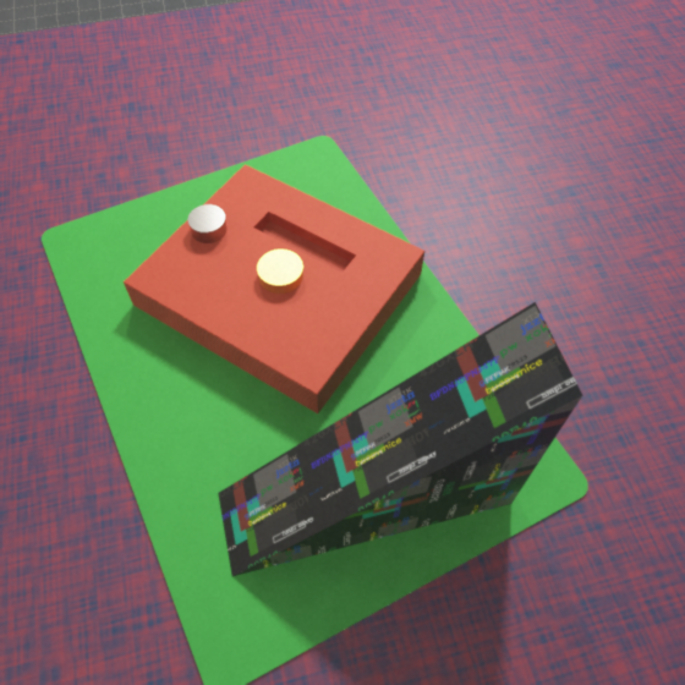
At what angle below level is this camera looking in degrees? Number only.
58

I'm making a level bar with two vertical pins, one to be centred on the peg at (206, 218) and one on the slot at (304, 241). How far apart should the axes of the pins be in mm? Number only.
66

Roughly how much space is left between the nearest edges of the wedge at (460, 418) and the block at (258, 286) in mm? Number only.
34

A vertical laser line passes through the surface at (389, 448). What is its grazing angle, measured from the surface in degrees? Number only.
51

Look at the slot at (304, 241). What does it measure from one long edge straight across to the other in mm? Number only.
18

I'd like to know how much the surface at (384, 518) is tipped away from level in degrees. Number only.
90

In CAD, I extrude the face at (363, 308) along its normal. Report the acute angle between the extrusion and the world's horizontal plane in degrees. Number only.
90

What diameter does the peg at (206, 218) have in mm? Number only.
24

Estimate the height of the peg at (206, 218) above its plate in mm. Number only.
12

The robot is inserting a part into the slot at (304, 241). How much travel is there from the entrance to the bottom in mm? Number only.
10

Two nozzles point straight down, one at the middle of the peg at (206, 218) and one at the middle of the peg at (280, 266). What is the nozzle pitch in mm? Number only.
64

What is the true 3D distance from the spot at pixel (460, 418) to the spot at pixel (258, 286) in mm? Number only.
182

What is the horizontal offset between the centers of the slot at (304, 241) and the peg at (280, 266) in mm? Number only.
33

